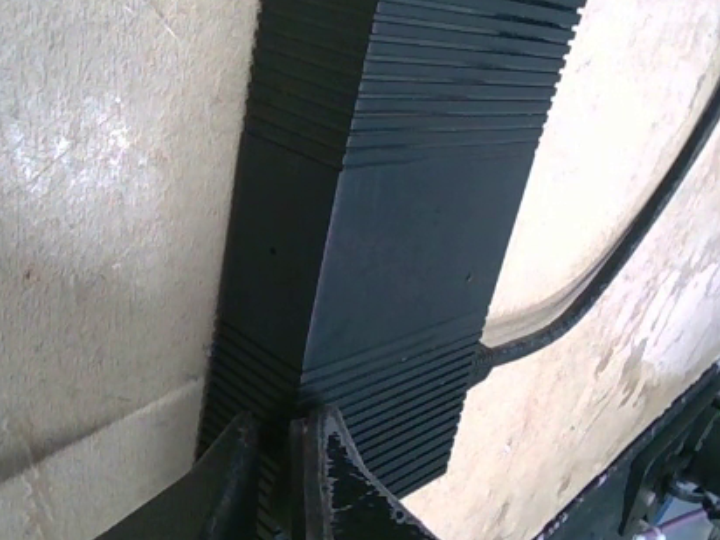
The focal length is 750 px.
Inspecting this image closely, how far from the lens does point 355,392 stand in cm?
15.5

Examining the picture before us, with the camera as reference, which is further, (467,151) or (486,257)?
(486,257)

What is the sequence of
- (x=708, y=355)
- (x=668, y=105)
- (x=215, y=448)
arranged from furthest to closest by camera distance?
(x=708, y=355), (x=668, y=105), (x=215, y=448)

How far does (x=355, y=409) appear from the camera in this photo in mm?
158

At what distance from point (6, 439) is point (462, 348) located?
10.2 centimetres

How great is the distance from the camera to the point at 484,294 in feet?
0.59

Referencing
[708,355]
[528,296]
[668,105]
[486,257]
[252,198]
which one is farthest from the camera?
[708,355]

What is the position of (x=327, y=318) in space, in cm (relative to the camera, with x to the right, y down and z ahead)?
(-0.6, 0.9, 14.0)

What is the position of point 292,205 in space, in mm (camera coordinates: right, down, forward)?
(-12, -11, 135)

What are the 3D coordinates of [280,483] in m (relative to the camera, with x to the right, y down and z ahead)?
(-0.016, 0.042, 0.147)

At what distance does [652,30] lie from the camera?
25.2cm

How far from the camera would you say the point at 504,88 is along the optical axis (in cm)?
15.2

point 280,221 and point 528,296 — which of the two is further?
point 528,296

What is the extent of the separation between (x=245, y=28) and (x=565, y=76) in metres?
0.12

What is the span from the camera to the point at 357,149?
129 mm

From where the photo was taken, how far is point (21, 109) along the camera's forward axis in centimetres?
10.7

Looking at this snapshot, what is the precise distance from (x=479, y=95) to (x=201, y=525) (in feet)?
0.32

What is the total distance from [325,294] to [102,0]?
0.199ft

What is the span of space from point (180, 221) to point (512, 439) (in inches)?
8.50

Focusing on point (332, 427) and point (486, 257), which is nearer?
point (332, 427)

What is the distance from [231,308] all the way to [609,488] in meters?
0.39

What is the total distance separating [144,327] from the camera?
0.14 m

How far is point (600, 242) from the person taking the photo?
0.968 ft
